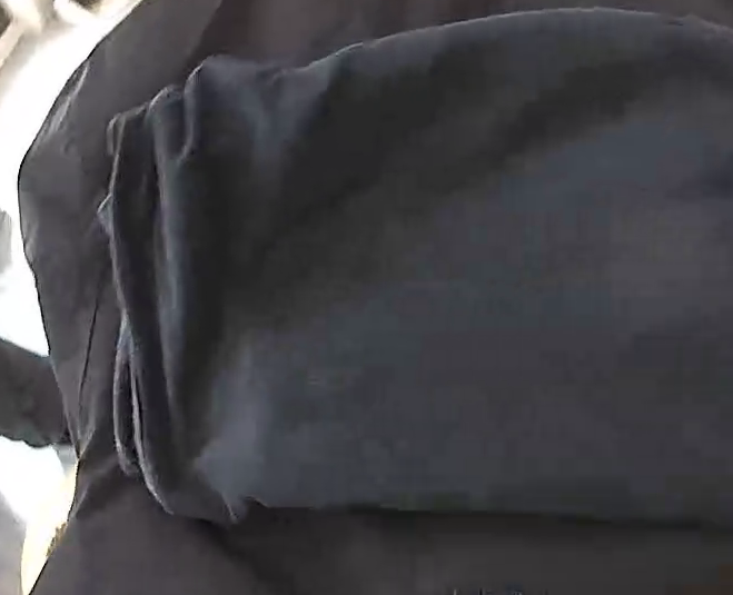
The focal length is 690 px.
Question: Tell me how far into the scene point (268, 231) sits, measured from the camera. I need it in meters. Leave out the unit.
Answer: 0.228

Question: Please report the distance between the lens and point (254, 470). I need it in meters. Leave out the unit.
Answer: 0.208

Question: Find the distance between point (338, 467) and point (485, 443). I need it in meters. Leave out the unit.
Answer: 0.045

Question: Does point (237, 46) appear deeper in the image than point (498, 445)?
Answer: Yes

